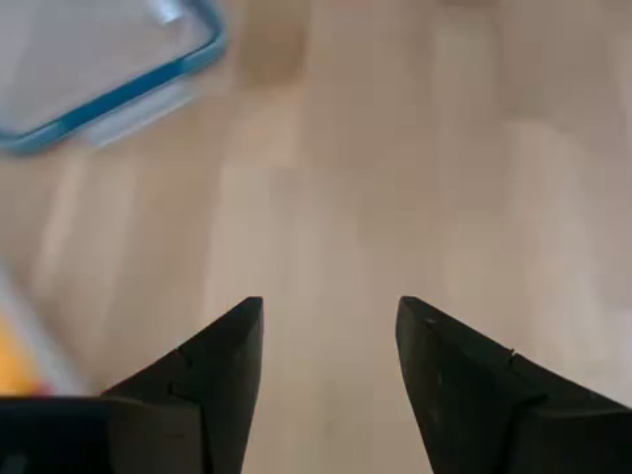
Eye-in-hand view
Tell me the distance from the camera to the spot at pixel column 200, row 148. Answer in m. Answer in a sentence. The camera sees the spot at pixel column 200, row 148 at a depth of 0.26 m.
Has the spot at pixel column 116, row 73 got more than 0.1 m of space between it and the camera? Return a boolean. True
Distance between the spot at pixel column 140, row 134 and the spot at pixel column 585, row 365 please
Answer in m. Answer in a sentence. The Euclidean distance from the spot at pixel column 140, row 134 to the spot at pixel column 585, row 365 measures 0.29 m.
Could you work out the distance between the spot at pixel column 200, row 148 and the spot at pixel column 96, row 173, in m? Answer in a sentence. The real-world distance between the spot at pixel column 200, row 148 and the spot at pixel column 96, row 173 is approximately 0.06 m.
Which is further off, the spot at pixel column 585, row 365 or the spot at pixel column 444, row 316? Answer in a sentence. Of the spot at pixel column 585, row 365 and the spot at pixel column 444, row 316, the one farther from the camera is the spot at pixel column 585, row 365.
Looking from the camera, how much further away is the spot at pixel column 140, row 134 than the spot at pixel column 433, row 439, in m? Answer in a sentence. Taking the spot at pixel column 433, row 439 as the reference, the spot at pixel column 140, row 134 is farther away by 0.17 m.
